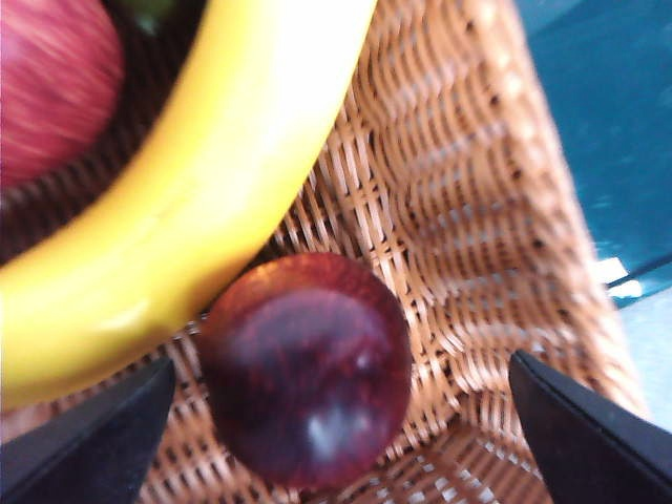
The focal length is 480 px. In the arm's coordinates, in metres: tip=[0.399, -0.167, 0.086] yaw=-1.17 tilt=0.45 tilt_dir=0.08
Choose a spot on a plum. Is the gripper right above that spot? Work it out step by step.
Plum: at (306, 368)
Spot straight below the gripper: (347, 367)
Error right in the picture ≈ -0.012 m
Error up in the picture ≈ 0.002 m
Picture right, in the arm's axes = (cos(yaw), sin(yaw)) = (cos(-1.17), sin(-1.17)) = (0.390, -0.921)
Picture up, in the arm's axes = (-sin(yaw), cos(yaw)) = (0.921, 0.390)
Move = error right * picture right + error up * picture up = -0.012 * (0.390, -0.921) + 0.002 * (0.921, 0.390) = (-0.003, 0.012) m
New position = tip + move = (0.399, -0.167) + (-0.003, 0.012) = (0.396, -0.155) m
Length of the move = sqrt((-0.003)^2 + 0.012^2) = 0.012 m
Lined up (within 0.02 m)? 0.012 < 0.02, so yes
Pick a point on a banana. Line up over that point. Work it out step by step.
Banana: at (190, 210)
Spot straight below the gripper: (347, 367)
Error right in the picture ≈ -0.041 m
Error up in the picture ≈ 0.040 m
Picture right, in the arm's axes = (cos(yaw), sin(yaw)) = (cos(-1.17), sin(-1.17)) = (0.390, -0.921)
Picture up, in the arm's axes = (-sin(yaw), cos(yaw)) = (0.921, 0.390)
Move = error right * picture right + error up * picture up = -0.041 * (0.390, -0.921) + 0.040 * (0.921, 0.390) = (0.021, 0.053) m
New position = tip + move = (0.399, -0.167) + (0.021, 0.053) = (0.420, -0.114) m
Length of the move = sqrt(0.021^2 + 0.053^2) = 0.057 m
Lined up before the move (within 0.02 m)? 0.057 >= 0.02, so no
